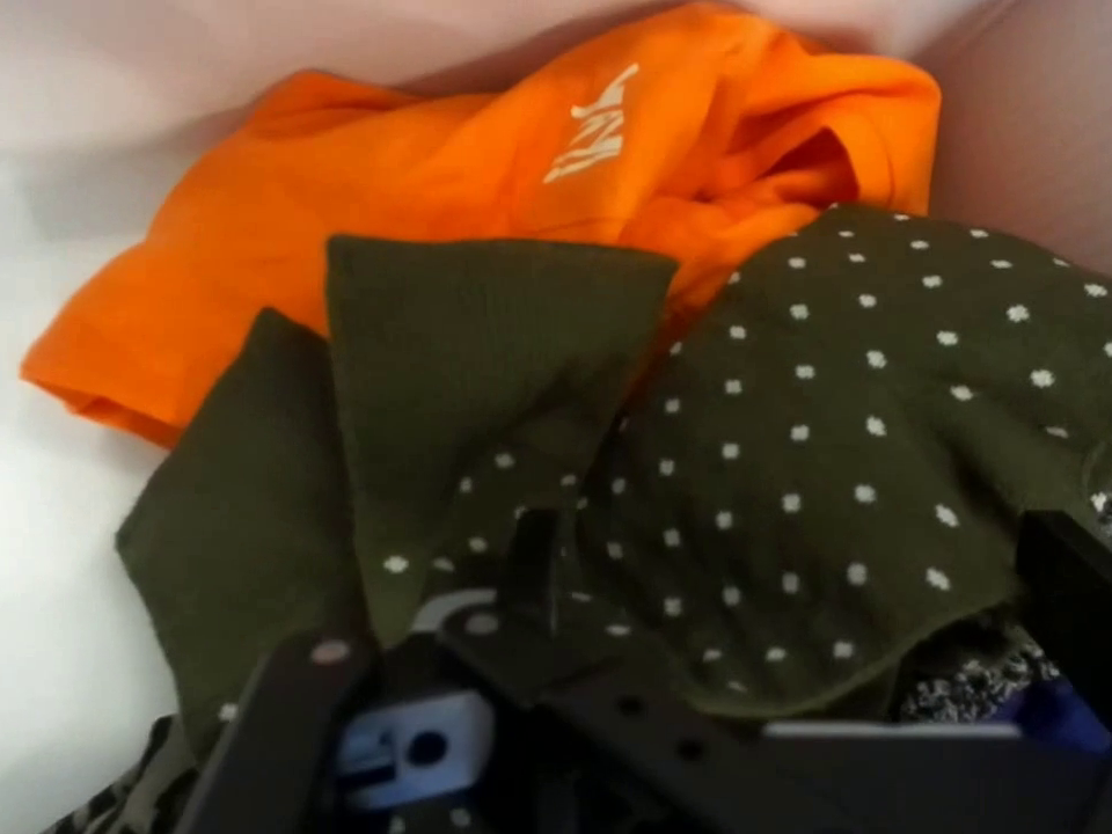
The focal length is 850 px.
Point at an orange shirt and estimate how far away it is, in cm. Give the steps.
Position in the image: (466, 174)
Opposite edges: (72, 296), (940, 106)
Size in pixels = √((940 - 72)² + (296 - 106)²) = 889 px
Real size ≈ 22.3 cm
Distance = focal length × real size / size in pixels = 850 × 22.3 / 889 = 21.3 cm
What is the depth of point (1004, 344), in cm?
17.3
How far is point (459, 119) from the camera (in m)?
0.21
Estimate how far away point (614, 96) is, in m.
0.19
